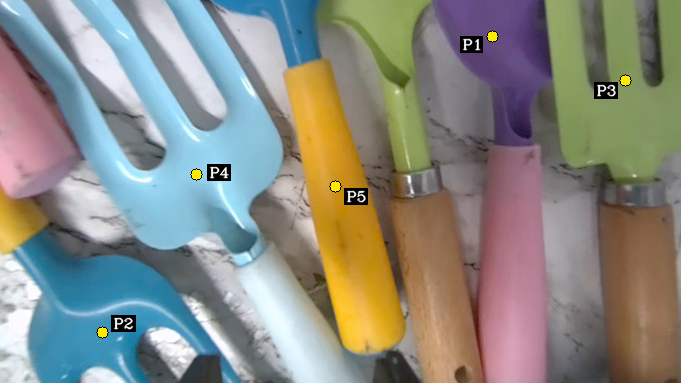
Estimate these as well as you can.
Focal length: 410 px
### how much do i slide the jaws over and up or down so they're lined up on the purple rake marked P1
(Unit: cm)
right by 7.2 centimeters and up by 5.5 centimeters

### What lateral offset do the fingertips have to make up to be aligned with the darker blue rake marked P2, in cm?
left by 7.5 centimeters

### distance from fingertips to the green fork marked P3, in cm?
16.3 centimeters

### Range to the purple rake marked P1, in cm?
15.3 centimeters

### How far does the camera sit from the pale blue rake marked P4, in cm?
15.2 centimeters

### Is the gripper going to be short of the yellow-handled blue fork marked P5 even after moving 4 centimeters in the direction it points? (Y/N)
Y

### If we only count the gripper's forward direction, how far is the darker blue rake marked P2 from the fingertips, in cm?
4.6 centimeters

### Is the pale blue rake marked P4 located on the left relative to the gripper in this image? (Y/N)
Y

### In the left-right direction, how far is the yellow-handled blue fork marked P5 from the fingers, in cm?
right by 1.2 centimeters

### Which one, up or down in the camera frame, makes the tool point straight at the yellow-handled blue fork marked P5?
up

